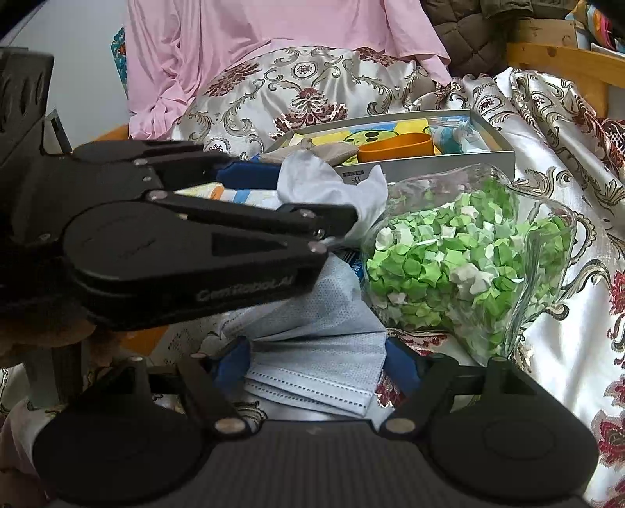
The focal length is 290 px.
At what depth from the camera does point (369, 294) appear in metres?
0.18

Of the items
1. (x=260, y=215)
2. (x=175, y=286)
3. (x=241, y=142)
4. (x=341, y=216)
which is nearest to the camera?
(x=175, y=286)

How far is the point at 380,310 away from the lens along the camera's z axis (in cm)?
18.2

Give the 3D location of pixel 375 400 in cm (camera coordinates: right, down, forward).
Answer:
(2.9, 6.3, 13.1)

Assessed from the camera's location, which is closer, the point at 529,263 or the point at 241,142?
the point at 529,263

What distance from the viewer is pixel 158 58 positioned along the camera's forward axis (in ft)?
2.52

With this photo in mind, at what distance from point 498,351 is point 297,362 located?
106mm

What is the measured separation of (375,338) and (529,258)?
87 millimetres

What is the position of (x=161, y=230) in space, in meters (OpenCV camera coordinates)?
(-0.045, -0.012, 0.075)

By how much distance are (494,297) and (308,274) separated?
9.7cm

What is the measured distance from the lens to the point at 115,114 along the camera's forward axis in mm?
936

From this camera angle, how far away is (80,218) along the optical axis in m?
0.07

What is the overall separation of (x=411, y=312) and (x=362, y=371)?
61 millimetres

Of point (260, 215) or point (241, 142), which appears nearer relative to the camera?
point (260, 215)

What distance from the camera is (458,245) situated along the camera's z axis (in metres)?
0.15

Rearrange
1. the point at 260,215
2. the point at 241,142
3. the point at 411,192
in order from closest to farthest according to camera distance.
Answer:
the point at 260,215 < the point at 411,192 < the point at 241,142

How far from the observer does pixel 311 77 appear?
20.76 inches

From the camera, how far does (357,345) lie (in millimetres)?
133

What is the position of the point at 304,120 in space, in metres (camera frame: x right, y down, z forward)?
(-0.025, -0.304, 0.528)

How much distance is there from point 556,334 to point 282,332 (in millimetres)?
151

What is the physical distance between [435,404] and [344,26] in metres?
1.09

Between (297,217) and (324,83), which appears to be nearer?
(297,217)

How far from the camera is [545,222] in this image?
0.440ft
